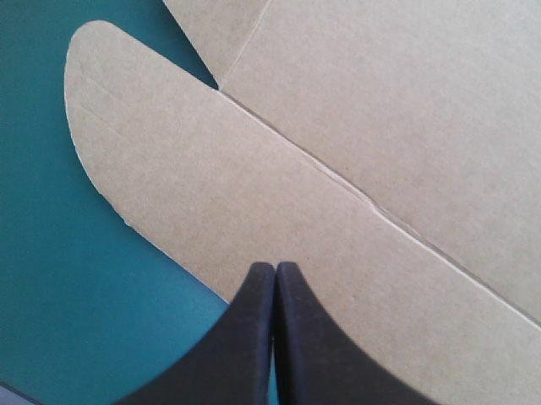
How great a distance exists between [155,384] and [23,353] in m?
0.248

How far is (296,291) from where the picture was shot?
0.325 feet

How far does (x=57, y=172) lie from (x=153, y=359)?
133 mm

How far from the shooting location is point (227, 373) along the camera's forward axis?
2.65 inches

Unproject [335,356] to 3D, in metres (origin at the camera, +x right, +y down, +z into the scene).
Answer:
(0.011, 0.031, 0.074)

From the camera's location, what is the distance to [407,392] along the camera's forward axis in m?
0.063

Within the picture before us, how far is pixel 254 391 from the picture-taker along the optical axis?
61 mm

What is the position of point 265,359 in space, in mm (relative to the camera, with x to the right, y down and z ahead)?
(-1, 31, 74)

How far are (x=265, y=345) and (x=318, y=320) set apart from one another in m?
0.013

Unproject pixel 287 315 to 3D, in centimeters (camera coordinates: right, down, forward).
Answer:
(0.4, 2.8, 8.9)

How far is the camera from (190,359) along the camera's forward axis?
0.072 m

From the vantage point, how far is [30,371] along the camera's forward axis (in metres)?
0.256

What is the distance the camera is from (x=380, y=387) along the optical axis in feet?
0.209

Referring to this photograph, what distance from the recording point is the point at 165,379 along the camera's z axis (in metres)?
0.065

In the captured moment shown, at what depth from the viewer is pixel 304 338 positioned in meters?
0.080
